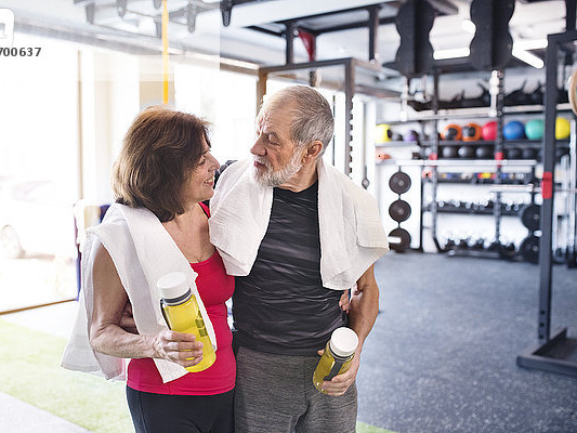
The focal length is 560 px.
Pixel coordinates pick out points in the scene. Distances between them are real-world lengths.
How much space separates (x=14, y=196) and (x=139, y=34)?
249cm

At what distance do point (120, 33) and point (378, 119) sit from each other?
7040 mm

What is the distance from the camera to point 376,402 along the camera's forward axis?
3.08m

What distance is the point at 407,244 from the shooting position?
142 inches

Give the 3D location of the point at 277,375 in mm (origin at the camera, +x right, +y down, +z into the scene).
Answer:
(-26, 382, 1350)

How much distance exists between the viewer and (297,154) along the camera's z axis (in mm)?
1373

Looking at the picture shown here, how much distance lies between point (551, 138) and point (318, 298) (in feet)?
9.58

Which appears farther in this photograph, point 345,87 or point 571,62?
point 571,62

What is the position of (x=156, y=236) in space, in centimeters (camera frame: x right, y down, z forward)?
(-27, 4, 114)

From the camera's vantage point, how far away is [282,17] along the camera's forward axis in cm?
444

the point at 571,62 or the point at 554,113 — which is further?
the point at 571,62

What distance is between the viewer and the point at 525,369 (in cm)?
362

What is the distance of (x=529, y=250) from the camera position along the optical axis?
759 cm

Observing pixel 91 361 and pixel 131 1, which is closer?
pixel 91 361

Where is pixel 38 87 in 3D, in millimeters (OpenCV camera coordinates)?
(-1604, -830, 3586)

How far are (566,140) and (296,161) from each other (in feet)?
23.9

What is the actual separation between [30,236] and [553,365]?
4423 millimetres

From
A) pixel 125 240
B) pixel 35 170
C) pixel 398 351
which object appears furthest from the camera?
pixel 35 170

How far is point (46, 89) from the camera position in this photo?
451 cm

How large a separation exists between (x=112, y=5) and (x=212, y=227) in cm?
215

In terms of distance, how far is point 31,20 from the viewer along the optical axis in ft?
6.38

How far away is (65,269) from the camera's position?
5.35 m

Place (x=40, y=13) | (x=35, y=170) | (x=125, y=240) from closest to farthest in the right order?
(x=125, y=240), (x=40, y=13), (x=35, y=170)
